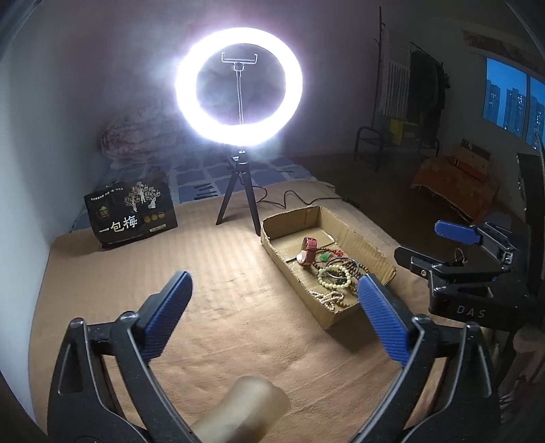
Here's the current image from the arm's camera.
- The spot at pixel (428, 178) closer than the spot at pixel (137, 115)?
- No
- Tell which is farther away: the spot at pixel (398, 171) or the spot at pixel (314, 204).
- As for the spot at pixel (398, 171) and the spot at pixel (314, 204), the farther away is the spot at pixel (398, 171).
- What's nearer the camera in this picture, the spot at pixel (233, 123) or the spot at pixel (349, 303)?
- When the spot at pixel (233, 123) and the spot at pixel (349, 303) are compared by distance to the camera, the closer is the spot at pixel (349, 303).
